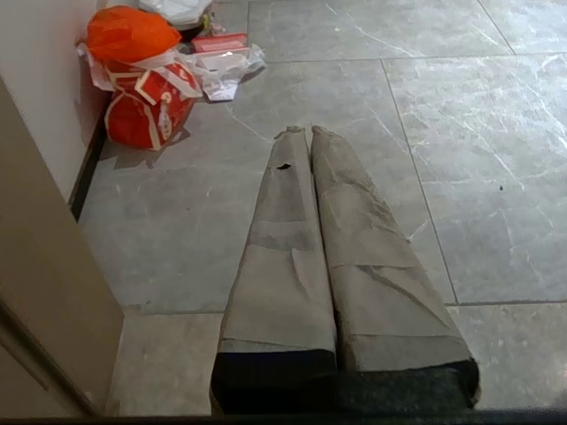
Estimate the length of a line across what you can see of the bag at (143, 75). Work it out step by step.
Real size ~ 33.2 cm
Edges: (124, 6), (163, 144)
Apparent size = sqrt((163 - 124)**2 + (144 - 6)**2) = 143 px
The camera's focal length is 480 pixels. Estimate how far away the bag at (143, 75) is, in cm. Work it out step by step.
Distance from the camera = focal length * real size / apparent size = 480 * 33.2 / 143 = 111.4 cm
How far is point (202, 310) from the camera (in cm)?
88.5
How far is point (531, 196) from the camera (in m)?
1.049
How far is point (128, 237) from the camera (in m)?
1.012
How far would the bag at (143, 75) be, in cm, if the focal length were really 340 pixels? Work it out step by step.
Distance from the camera = focal length * real size / apparent size = 340 * 33.2 / 143 = 78.9 cm
